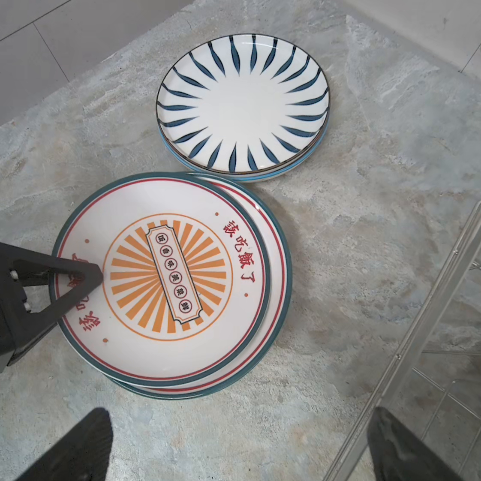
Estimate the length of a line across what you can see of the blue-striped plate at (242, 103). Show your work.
Physical span ≈ 20.4 cm
Edges: (161, 86), (326, 124)
Apparent span = √((326 − 161)² + (124 − 86)²) = 169 px
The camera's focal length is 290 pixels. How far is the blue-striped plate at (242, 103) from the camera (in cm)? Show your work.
Depth = focal length × physical span / apparent span = 290 × 20.4 / 169 = 35.0 cm
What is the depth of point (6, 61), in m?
0.395
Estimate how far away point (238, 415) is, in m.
0.249
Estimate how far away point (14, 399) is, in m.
0.265
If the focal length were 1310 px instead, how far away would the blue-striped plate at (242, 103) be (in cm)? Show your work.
Depth = focal length × physical span / apparent span = 1310 × 20.4 / 169 = 158.1 cm
